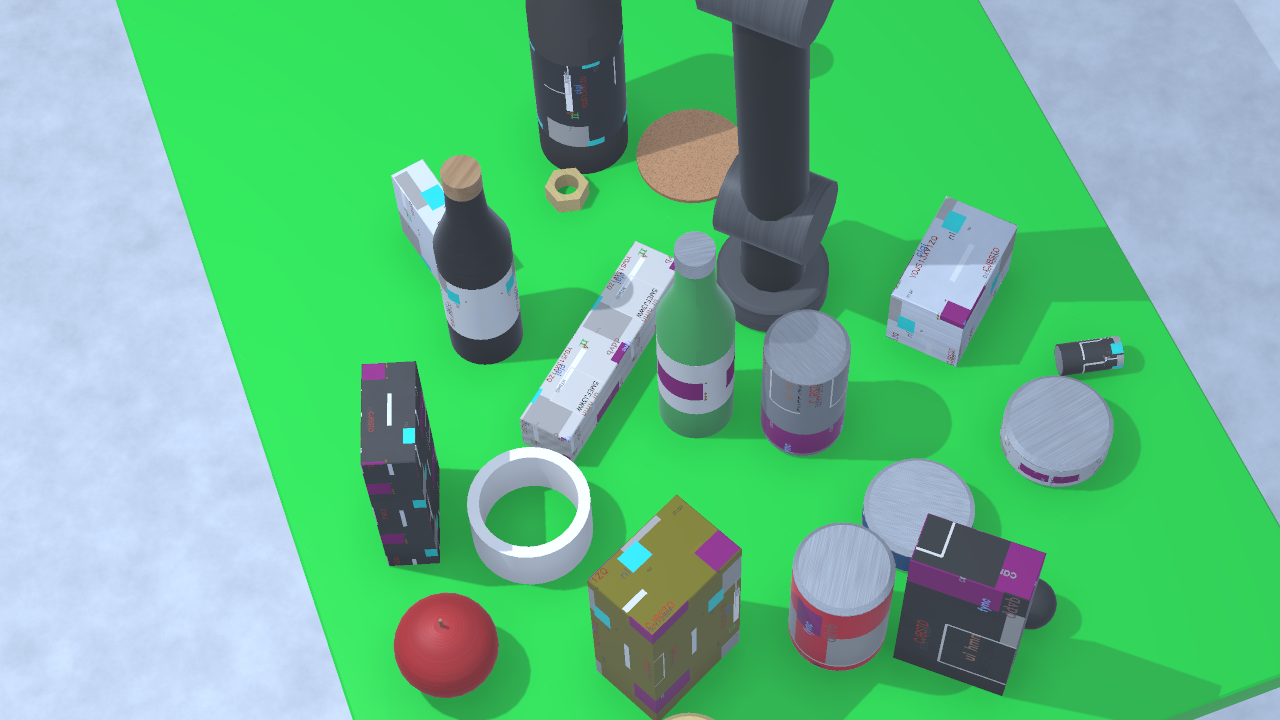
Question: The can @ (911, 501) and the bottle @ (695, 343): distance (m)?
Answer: I get 0.21 m.

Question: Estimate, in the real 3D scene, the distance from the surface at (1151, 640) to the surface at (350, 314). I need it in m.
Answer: Around 0.69 m, point to point.

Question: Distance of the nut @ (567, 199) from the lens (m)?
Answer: Estimated at 1.94 m.

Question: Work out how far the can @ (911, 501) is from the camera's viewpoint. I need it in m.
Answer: The depth is 1.77 m.

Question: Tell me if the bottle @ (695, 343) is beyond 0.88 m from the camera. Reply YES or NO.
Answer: YES.

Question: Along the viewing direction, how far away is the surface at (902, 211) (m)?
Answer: About 1.94 m.

